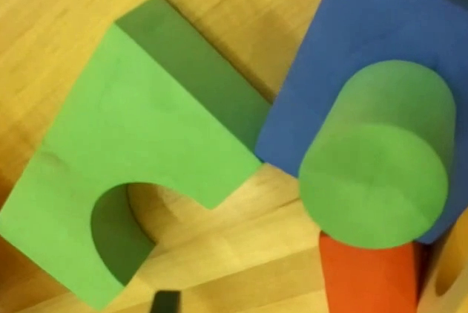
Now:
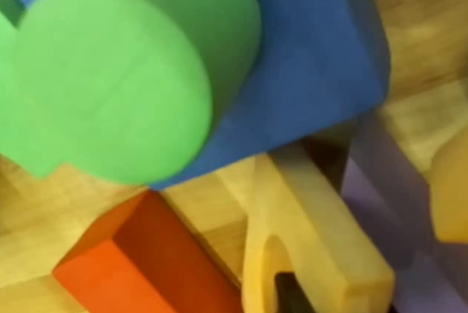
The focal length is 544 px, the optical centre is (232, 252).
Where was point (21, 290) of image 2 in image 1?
hidden
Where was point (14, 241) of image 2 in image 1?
[171, 259]
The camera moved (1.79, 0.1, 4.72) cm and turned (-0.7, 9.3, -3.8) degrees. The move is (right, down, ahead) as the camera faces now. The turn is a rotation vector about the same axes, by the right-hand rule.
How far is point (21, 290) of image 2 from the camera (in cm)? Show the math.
Same point in image 1: hidden, so can't triangulate
Depth ≈ 27.9 cm
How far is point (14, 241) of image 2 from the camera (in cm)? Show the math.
Same point in image 1: (171, 259)
Lens distortion: small
Corrected for the turn = (171, 259) rotated by (0.7, -9.3, 3.8) degrees = (79, 245)
Shift in x = 79 − 14 = 65 px
Pixels from centre = 79 − 232 = -153 px
Depth = (focal length × move right − pixels from centre × move ahead) ÷ shift = (544 × 1.79 − (-153) × 4.72) ÷ 65 = (973.76 − (-722.16)) ÷ 65 = 1695.92 ÷ 65 = 26.1 cm
